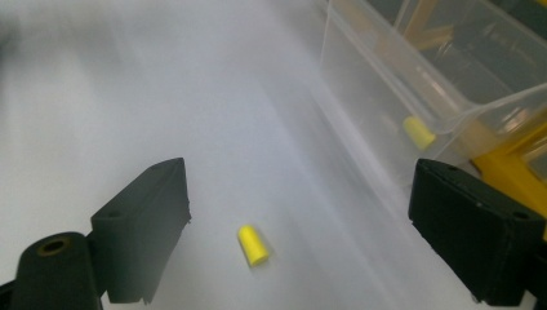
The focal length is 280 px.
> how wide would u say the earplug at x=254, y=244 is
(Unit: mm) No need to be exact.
13 mm
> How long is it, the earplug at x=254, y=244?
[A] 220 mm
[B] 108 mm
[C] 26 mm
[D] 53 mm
C
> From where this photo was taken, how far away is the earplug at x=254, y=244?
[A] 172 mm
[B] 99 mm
A
